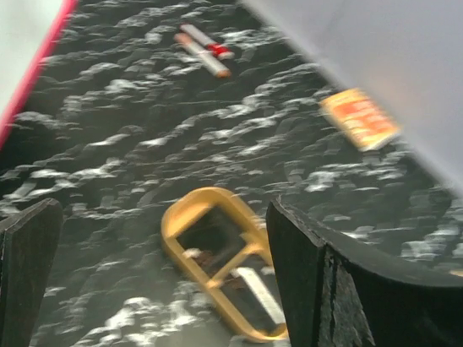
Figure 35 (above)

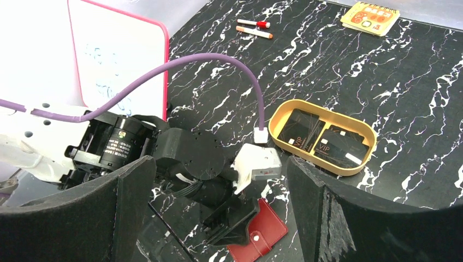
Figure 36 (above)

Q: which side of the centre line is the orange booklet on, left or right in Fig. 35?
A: Right.
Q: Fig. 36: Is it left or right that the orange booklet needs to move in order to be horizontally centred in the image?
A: Left.
